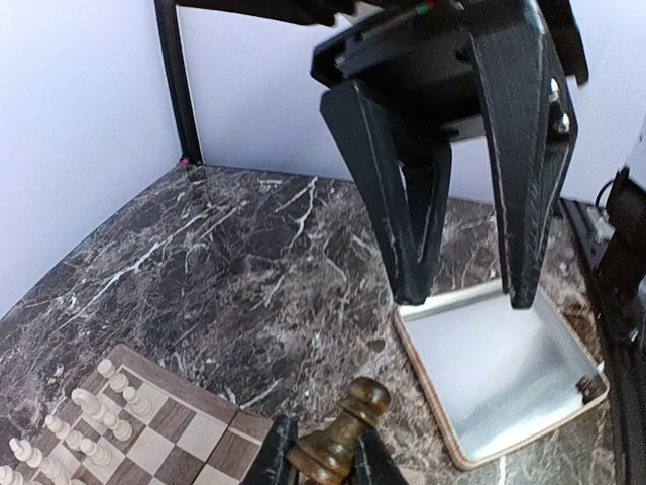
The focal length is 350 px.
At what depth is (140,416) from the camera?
227 millimetres

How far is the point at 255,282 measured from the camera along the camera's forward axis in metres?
0.380

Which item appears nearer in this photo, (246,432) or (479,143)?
(246,432)

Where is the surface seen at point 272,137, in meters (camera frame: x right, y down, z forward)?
(-0.082, -0.203, 0.642)

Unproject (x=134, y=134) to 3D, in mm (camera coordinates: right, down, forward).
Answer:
(-334, -202, 563)

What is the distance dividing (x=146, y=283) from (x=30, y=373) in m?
0.183

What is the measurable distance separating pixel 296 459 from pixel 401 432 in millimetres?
210

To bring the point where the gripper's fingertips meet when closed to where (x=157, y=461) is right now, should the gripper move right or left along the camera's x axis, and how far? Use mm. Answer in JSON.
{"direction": "left", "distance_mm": 115}

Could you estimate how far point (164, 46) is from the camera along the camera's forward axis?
561 mm

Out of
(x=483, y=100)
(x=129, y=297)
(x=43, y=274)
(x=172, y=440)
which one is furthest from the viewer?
(x=43, y=274)

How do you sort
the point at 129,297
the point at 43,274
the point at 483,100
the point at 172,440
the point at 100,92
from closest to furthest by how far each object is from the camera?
1. the point at 483,100
2. the point at 172,440
3. the point at 129,297
4. the point at 43,274
5. the point at 100,92

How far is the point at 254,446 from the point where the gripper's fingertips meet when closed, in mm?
154

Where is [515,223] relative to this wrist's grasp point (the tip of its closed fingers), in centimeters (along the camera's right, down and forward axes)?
(5.0, -5.9, -1.3)

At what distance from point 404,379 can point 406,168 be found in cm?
20.2

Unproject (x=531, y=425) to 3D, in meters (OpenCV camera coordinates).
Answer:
(0.179, 0.150, 0.220)

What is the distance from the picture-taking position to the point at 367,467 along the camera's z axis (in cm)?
6.2

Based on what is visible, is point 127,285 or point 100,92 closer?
point 127,285

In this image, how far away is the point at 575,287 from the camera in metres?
0.333

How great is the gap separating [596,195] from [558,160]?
21.83 inches

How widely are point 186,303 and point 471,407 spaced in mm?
302

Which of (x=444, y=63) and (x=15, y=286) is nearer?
(x=444, y=63)

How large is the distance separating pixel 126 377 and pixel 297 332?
16.4 centimetres

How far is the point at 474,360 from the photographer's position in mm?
280

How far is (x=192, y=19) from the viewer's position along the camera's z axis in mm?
540

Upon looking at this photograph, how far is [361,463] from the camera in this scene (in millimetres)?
64

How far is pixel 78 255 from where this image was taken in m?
0.439

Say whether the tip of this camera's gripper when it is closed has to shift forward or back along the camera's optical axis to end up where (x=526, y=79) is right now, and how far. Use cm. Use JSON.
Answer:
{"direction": "back", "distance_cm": 2.4}
